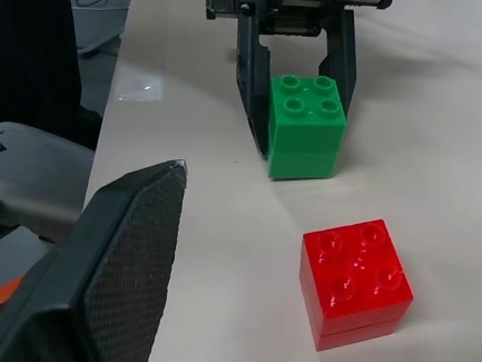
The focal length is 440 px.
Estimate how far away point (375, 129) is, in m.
0.228
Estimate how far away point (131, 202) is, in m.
0.073
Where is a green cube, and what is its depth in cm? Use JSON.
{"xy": [306, 126], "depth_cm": 17.9}
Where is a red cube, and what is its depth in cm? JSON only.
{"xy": [357, 282], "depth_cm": 14.0}
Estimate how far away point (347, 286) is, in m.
0.138
